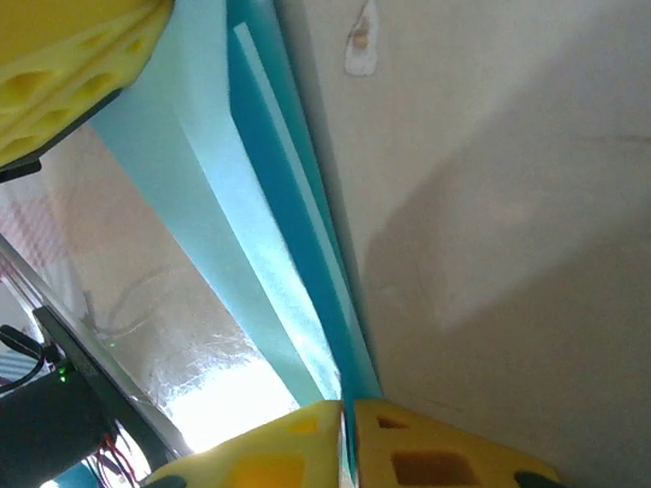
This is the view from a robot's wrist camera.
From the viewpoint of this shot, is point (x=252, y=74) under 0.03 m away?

Nope

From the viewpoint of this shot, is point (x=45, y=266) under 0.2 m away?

Nope

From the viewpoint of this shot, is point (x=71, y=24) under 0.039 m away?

Nope

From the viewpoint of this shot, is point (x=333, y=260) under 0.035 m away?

Nope

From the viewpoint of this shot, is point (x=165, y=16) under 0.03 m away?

Nope

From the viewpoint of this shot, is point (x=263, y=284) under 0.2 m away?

Yep

